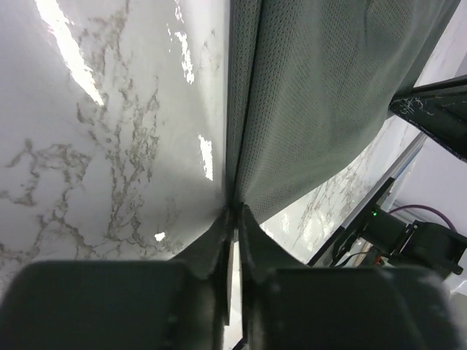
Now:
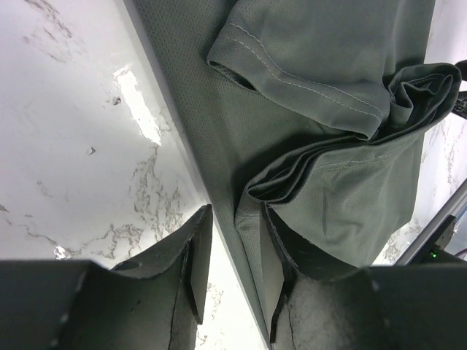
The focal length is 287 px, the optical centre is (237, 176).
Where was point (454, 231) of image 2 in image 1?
[390, 192]
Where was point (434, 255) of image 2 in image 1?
[374, 214]
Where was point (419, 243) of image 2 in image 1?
[365, 201]
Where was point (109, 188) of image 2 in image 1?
[23, 59]
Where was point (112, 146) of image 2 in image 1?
out of view
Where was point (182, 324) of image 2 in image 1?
on the gripper
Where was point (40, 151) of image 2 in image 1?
out of view
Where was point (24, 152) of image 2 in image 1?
out of view
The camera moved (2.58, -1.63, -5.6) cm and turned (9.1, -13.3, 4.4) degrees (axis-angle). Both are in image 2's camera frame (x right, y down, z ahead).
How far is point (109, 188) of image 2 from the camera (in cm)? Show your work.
In image 1: (23, 59)
Lens distortion: small
Without the rotation = (23, 59) rotated by (-9.1, 13.3, -4.4) degrees = (114, 132)
Disparity in y = 132 - 188 = -56 px
Pixels from centre = 132 - 176 = -44 px
Depth = (focal length * move down - pixels from centre * move ahead) / disparity = (287 * (-1.63) - (-44) * (-5.6)) / (-56) = (-467.81 - 246.4) / (-56) = -714.21 / (-56) = 12.8 cm
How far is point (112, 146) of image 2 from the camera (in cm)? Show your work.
In image 1: out of view, so can't triangulate
Estimated depth ≈ 12.1 cm
